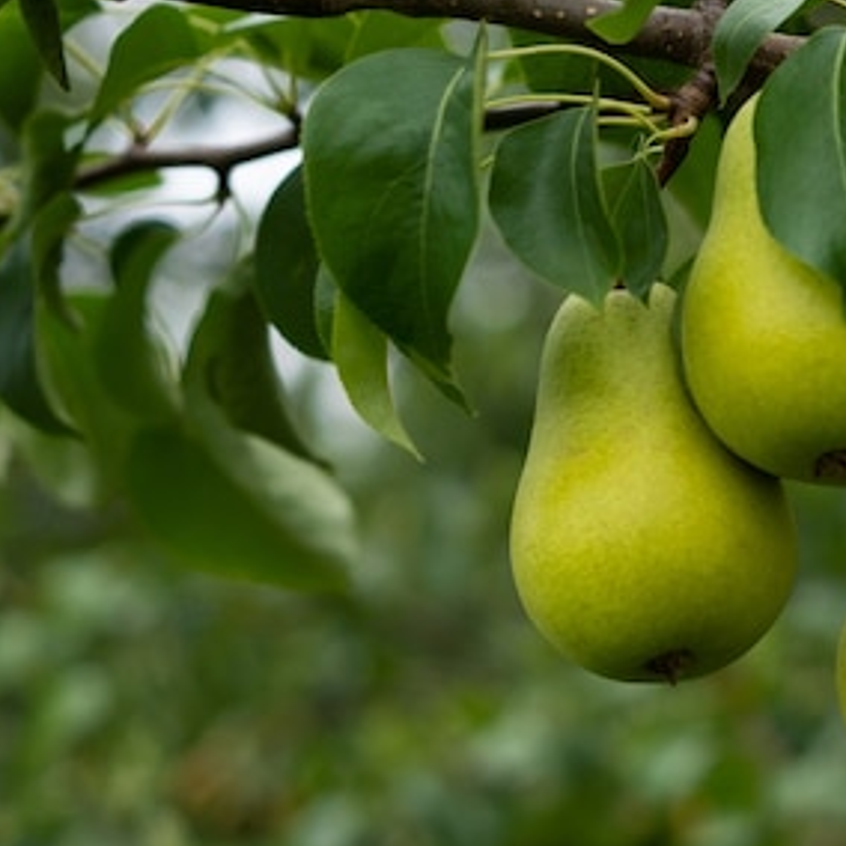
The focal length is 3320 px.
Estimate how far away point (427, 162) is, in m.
0.781
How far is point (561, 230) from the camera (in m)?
0.800
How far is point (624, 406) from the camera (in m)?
0.821
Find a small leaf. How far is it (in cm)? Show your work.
Position in the image: (397, 192)
Edge pixels: (388, 52), (412, 355)
Size in pixels = sqrt((412 - 388)**2 + (355 - 52)**2) = 304 px
Physical size ~ 7.2 cm
Depth = focal length * physical size / size in pixels = 3320 * 7.2 / 304 = 78.6 cm
